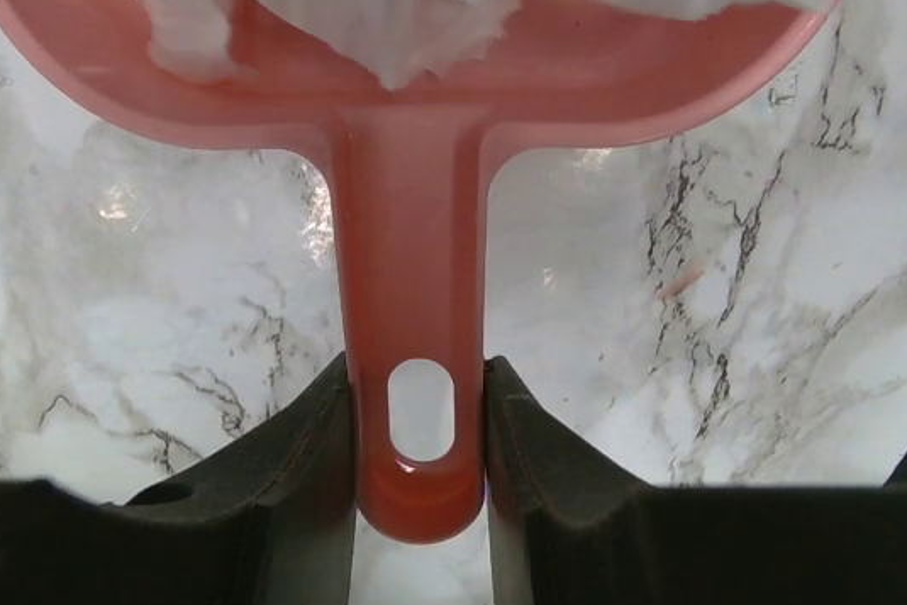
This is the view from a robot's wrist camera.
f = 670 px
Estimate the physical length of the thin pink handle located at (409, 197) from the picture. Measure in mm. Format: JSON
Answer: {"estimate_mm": 82}
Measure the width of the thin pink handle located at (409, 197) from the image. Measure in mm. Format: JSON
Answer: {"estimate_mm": 25}
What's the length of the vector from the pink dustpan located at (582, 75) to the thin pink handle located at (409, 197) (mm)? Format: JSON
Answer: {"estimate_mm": 44}
